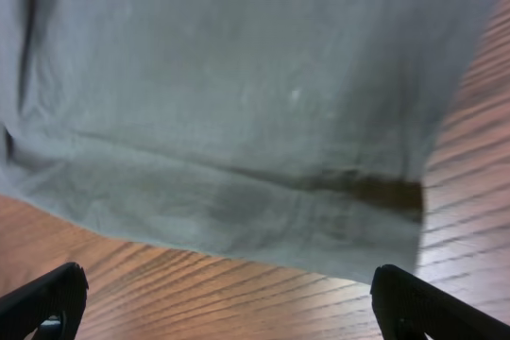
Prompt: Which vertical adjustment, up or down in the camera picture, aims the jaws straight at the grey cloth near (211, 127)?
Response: To be aimed dead at the grey cloth, I should move in my camera view up.

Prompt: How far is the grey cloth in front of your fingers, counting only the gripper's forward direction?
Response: The gripper's remaining advance to be level with the grey cloth is 110 millimeters.

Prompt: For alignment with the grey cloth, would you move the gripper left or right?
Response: Horizontally, the grey cloth is offset from the gripper to the left.

